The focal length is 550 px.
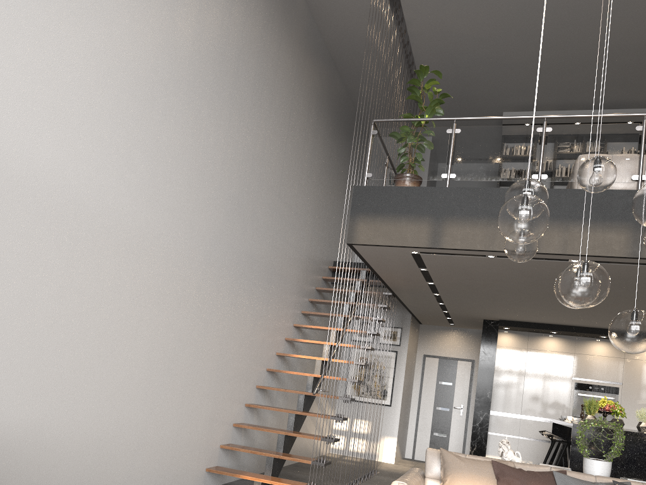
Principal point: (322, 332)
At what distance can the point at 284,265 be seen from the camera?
280 inches

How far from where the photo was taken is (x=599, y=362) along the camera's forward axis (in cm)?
901

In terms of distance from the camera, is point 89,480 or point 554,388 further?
point 554,388

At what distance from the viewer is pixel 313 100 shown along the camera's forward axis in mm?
7532

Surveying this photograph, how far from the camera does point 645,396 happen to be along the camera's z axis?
8.76 m

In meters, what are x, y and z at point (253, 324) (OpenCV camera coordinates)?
(-0.81, -0.10, 6.41)

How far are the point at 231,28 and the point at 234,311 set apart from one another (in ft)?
9.10

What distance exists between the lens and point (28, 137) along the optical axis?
10.6ft

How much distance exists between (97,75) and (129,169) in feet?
2.14

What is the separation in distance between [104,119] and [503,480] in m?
3.87

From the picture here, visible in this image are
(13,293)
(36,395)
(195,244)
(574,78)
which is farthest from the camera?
(574,78)

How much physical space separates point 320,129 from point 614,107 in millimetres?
4526

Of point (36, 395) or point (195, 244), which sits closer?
point (36, 395)

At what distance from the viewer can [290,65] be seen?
670 cm

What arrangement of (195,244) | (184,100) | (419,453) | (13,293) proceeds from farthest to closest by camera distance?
1. (419,453)
2. (195,244)
3. (184,100)
4. (13,293)

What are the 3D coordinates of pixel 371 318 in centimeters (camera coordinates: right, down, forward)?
(63, -18, 726)

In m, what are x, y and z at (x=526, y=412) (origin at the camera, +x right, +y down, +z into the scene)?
(3.40, 1.34, 9.24)

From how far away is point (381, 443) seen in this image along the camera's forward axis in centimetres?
976

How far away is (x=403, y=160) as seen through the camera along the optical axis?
218 inches

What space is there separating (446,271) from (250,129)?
2620 millimetres

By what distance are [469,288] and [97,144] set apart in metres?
4.70

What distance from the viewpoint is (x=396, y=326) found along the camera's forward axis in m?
9.94

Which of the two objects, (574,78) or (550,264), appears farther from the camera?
(574,78)
